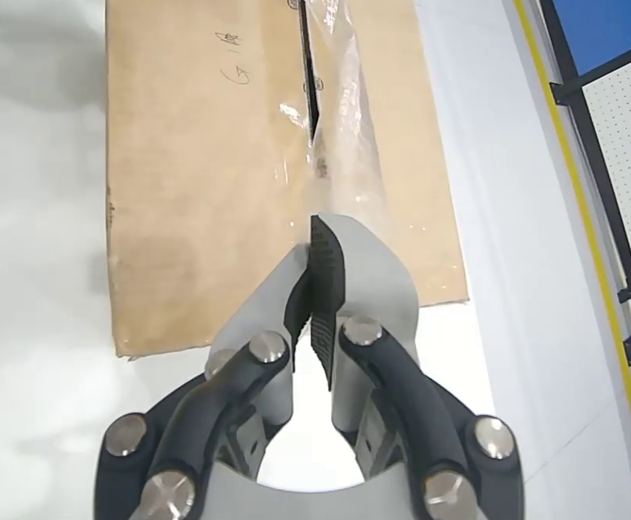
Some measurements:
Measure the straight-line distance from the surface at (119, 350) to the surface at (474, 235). They're about 58.4 inches apart.
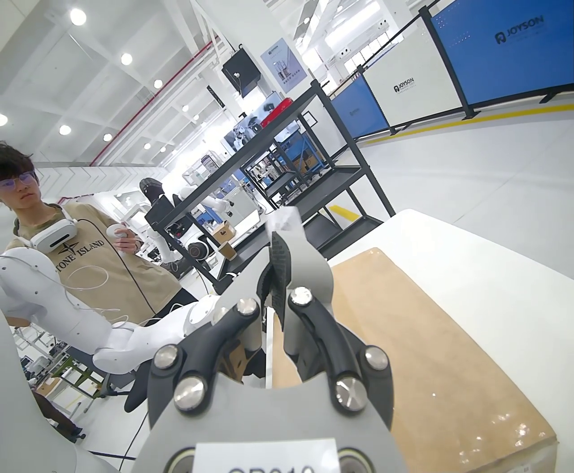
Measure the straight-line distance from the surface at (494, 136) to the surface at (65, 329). They're about 99.2 inches apart.
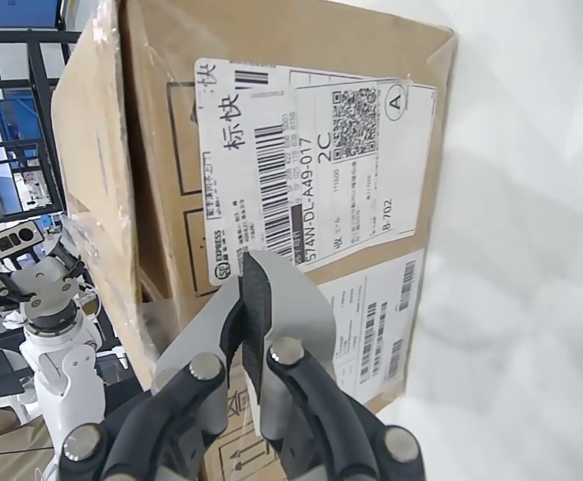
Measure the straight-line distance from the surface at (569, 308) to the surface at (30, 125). They're about 134.4 inches apart.
